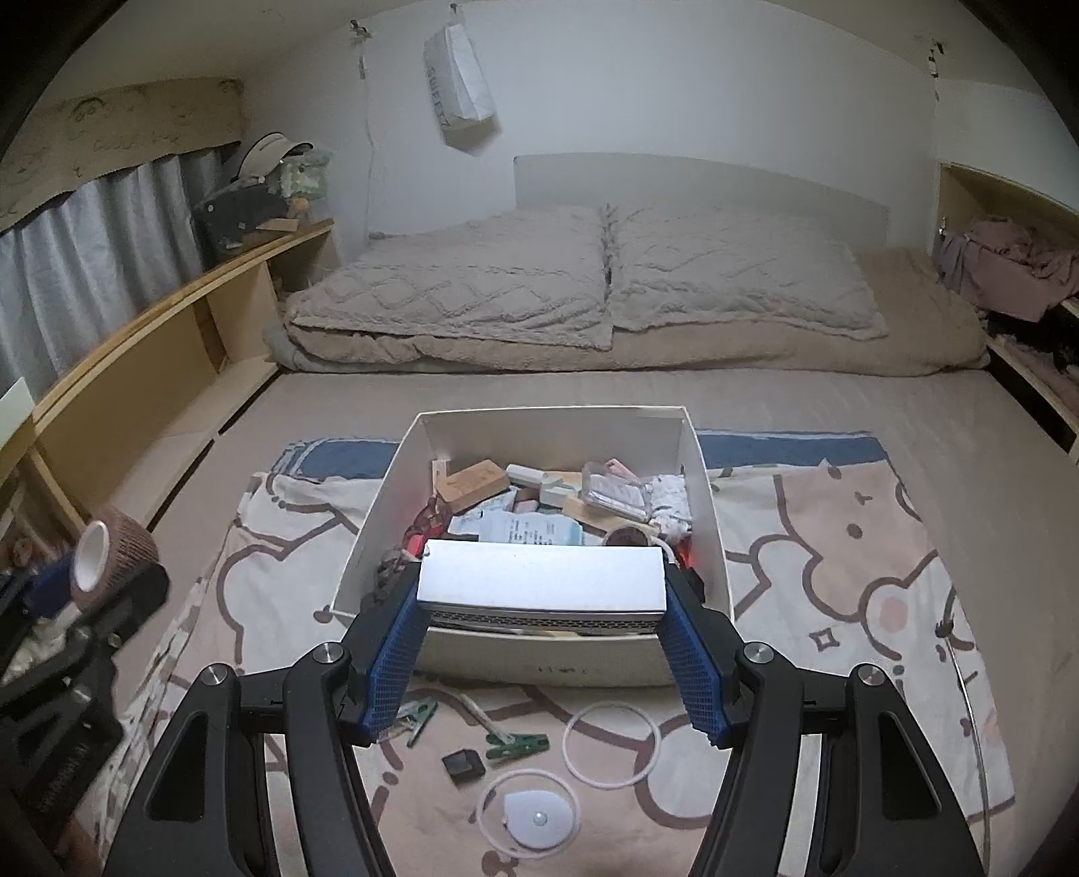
1. What gripper opening do I need for the flat white case?
22 mm
2. In this image, which is closer: the patterned blanket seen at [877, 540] or the small black block?
[a] the patterned blanket [b] the small black block
b
3. whats closer to the camera the flat white case or the round white disc
[a] the round white disc [b] the flat white case
b
4. Distance of the white box from the lens?
[a] 156 mm [b] 92 mm [c] 55 mm [d] 264 mm
d
